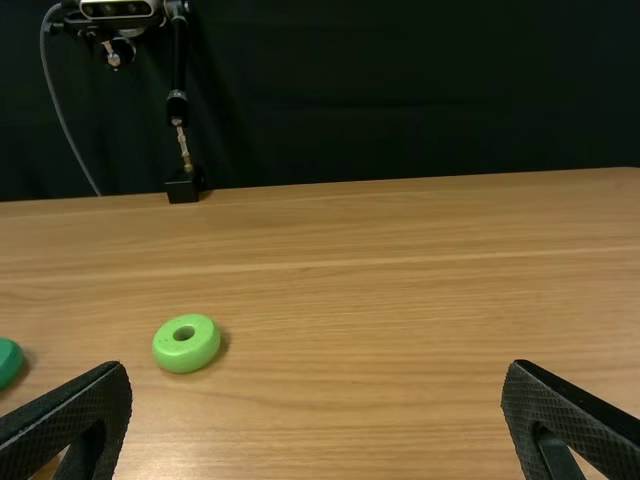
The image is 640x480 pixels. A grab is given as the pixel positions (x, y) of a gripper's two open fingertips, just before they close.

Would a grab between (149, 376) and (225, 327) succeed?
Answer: Yes

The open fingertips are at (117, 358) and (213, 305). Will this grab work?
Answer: No

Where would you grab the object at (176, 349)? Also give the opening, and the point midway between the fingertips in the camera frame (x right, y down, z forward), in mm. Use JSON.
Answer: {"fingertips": [[142, 366], [232, 332]], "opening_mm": 74, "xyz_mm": [-102, 88, 319]}

